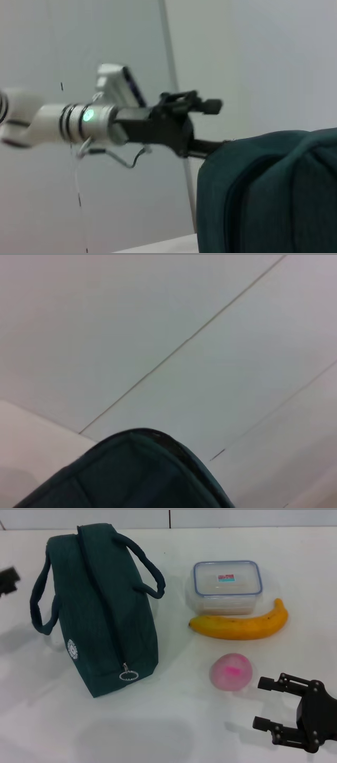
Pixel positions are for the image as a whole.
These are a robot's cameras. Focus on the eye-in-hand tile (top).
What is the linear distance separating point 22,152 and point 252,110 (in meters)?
0.76

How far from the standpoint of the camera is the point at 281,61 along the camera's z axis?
0.92 meters

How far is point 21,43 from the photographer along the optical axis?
4.662 ft

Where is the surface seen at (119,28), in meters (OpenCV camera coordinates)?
(-0.155, -0.312, 1.464)

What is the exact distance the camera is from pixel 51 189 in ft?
4.79

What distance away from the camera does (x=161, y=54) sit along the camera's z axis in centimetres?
148.6

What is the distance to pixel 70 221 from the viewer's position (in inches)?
58.02

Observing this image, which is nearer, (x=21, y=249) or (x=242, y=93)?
(x=242, y=93)

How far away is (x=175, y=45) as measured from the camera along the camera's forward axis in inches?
56.64

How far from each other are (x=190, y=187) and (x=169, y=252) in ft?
2.33

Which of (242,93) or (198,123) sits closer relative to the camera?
(242,93)

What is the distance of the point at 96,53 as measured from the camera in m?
1.46

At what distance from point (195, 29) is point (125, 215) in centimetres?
63.3

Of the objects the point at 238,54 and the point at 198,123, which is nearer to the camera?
the point at 238,54

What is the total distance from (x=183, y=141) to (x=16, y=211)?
0.97 meters

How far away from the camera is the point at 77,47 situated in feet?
4.75

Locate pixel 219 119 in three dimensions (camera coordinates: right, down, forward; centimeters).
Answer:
(13.5, -1.7, 123.4)

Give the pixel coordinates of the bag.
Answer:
[304, 206]
